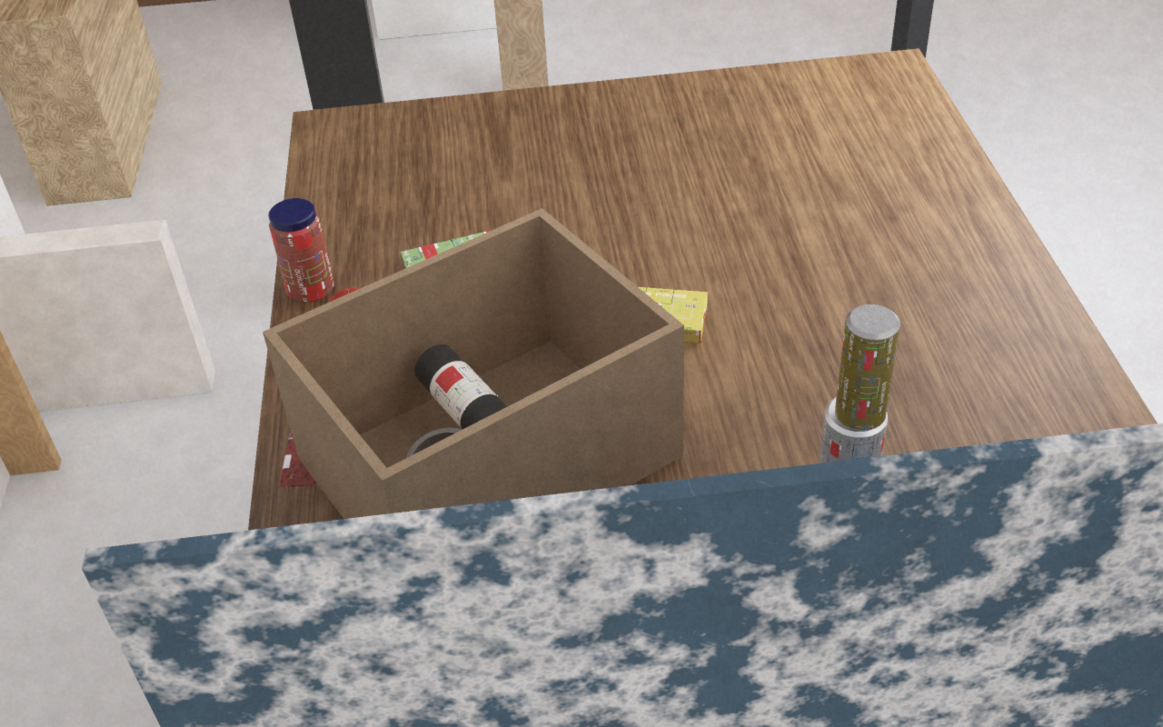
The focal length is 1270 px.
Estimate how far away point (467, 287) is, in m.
1.650
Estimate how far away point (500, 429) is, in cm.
138.9
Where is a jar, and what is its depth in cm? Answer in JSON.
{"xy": [301, 250], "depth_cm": 182.9}
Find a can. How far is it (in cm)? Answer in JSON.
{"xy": [866, 366], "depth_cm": 126.1}
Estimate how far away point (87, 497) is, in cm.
287.6
